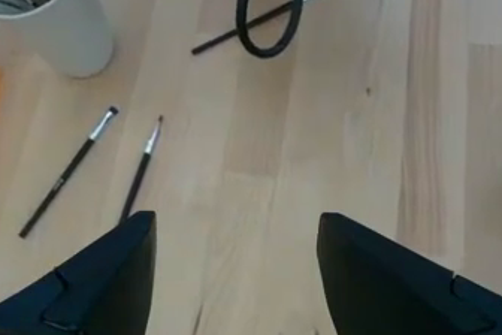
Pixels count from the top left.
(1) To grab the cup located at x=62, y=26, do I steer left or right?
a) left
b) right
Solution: a
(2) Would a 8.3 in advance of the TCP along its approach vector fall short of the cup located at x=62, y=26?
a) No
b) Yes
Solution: b
